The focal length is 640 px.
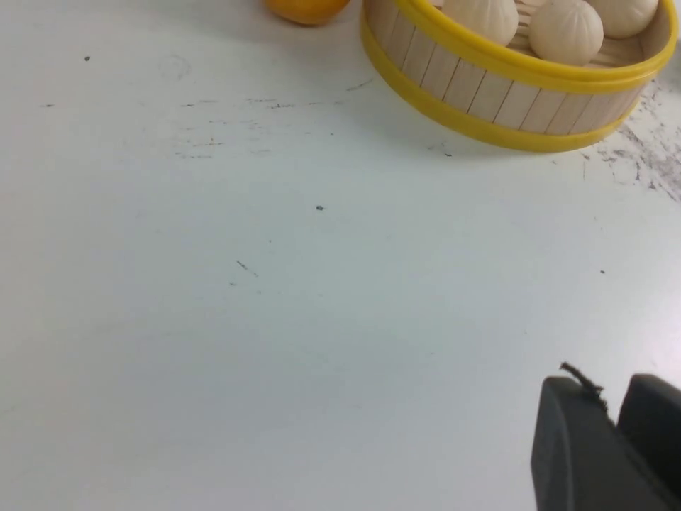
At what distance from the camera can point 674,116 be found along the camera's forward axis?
1.625 ft

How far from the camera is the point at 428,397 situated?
1.042ft

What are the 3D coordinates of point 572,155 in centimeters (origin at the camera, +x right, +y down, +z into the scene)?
(16.2, -7.0, 44.6)

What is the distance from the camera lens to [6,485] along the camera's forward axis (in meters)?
0.261

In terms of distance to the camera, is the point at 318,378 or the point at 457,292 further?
the point at 457,292

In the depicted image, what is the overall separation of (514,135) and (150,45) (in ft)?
0.813

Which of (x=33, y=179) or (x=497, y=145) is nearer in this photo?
(x=33, y=179)

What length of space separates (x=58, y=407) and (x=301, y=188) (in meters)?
0.176

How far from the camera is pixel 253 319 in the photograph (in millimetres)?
325

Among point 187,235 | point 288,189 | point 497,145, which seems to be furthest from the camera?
point 497,145

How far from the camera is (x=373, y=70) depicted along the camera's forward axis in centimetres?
45.6

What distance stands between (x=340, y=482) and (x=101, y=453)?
0.340ft

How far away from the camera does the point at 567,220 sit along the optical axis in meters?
0.408

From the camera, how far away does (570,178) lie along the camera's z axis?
1.417 feet

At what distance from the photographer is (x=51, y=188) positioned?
1.140ft

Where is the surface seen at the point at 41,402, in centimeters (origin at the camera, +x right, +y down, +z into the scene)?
(-13.0, 6.4, 28.3)

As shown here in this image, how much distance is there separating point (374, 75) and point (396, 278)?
171mm

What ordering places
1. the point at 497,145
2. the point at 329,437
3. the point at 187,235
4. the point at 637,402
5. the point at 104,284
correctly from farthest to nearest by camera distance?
the point at 497,145 > the point at 187,235 > the point at 104,284 > the point at 329,437 > the point at 637,402

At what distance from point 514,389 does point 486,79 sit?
190mm

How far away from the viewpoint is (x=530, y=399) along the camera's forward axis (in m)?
0.328

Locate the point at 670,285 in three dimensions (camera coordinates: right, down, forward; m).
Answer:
(0.203, 0.019, 0.392)

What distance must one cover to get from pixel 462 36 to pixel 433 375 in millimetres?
204

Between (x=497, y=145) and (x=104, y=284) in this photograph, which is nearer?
(x=104, y=284)
